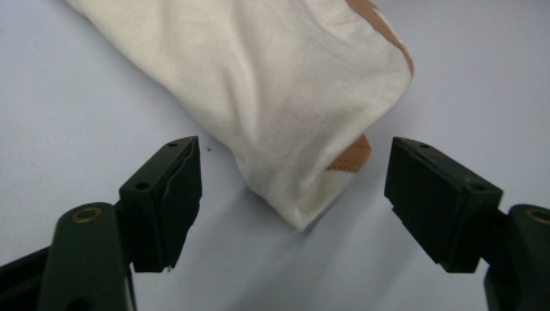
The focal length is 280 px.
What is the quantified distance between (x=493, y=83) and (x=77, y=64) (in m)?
0.221

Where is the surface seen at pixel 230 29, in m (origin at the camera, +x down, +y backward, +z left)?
(-0.047, -0.103, 0.016)

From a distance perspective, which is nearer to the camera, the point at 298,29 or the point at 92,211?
the point at 92,211

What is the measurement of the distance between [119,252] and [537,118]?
191mm

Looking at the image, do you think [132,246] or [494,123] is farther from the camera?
[494,123]

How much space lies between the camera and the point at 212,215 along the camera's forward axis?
11.7cm

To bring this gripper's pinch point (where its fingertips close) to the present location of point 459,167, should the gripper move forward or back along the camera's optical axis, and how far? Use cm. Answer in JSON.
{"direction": "back", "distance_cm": 3.6}

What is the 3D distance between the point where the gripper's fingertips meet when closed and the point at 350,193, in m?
0.028

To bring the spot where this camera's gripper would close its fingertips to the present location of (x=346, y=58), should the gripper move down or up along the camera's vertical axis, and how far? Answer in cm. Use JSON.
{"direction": "up", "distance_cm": 4.1}

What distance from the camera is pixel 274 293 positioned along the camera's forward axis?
107 mm

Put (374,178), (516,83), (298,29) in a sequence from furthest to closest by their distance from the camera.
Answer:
(516,83), (374,178), (298,29)

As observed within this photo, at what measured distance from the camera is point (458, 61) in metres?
0.155

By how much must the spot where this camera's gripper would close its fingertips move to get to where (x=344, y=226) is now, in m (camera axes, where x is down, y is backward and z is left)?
(0.023, -0.005, -0.019)

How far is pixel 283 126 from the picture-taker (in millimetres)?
101

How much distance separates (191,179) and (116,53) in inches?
4.18

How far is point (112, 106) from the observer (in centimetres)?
13.6

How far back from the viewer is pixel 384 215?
0.394ft

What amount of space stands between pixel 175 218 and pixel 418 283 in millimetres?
97

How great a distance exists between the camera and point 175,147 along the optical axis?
0.088m

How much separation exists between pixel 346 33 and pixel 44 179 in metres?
0.139

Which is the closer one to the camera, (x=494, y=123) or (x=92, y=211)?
(x=92, y=211)

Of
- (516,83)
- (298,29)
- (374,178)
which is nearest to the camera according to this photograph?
(298,29)

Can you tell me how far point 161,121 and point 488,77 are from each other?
0.569 ft

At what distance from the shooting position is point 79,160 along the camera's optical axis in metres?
0.124

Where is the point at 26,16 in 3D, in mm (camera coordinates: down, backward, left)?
(-78, -157, 139)

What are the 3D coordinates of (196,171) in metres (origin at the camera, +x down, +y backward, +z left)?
(0.005, -0.091, 0.025)

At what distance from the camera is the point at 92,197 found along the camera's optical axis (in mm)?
117
